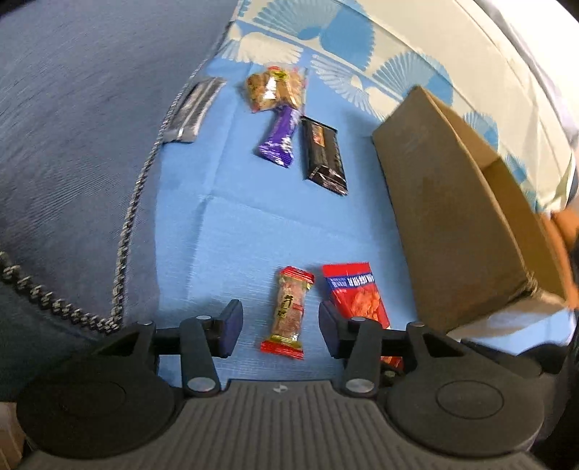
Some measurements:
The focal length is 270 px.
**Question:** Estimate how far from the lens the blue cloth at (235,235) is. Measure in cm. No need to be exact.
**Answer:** 21 cm

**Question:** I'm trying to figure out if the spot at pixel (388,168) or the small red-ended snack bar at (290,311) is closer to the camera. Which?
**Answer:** the small red-ended snack bar at (290,311)

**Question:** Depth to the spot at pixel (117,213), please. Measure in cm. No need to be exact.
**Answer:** 12 cm

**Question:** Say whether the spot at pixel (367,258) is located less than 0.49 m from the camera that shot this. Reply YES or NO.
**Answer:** YES

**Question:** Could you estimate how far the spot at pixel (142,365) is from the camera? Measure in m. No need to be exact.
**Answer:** 0.06 m

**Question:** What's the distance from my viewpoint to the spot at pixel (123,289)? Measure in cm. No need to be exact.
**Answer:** 12 cm

